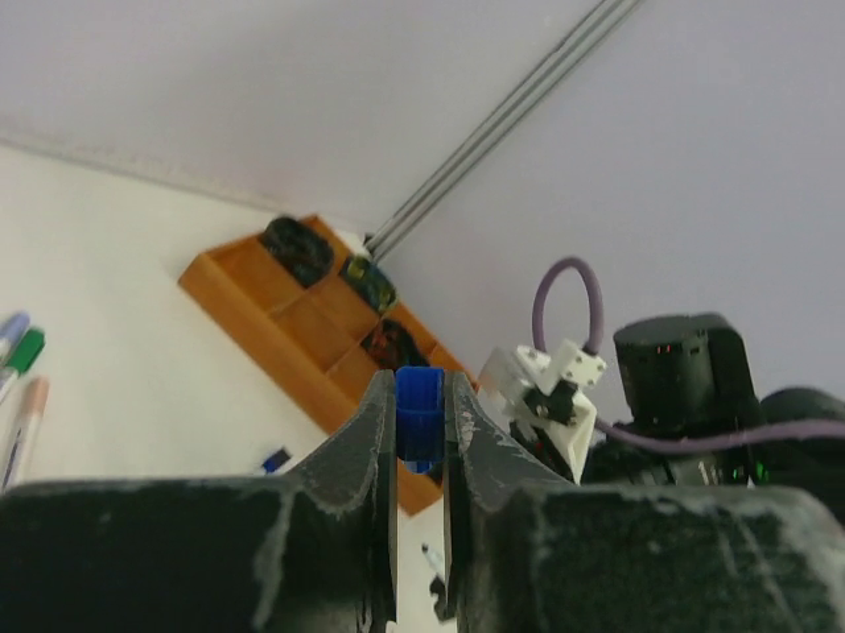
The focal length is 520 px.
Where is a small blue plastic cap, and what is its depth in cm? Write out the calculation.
Pixel: (420, 414)
Edge pixels: (419, 367), (419, 472)
Span in pixels = 472 - 367 = 105 px
True span ≈ 2.6 cm
Distance from the camera = focal length · true span / span in pixels = 520 · 2.6 / 105 = 12.9 cm
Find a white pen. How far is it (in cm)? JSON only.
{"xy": [21, 438], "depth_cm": 32.3}
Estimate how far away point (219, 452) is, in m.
0.429
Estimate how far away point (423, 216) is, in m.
0.911
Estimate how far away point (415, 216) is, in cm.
90.7
